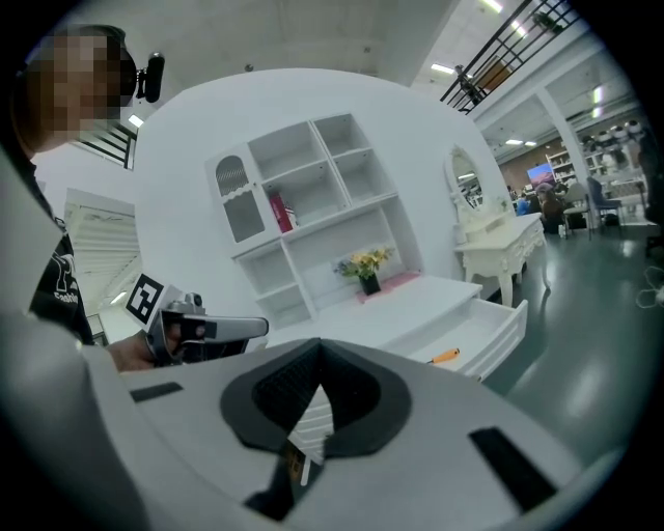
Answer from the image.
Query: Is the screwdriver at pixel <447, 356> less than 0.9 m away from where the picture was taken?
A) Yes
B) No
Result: A)
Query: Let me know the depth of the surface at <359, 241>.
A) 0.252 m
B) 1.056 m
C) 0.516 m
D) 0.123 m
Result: B)
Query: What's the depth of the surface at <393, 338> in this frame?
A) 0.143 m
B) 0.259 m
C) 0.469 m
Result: C)
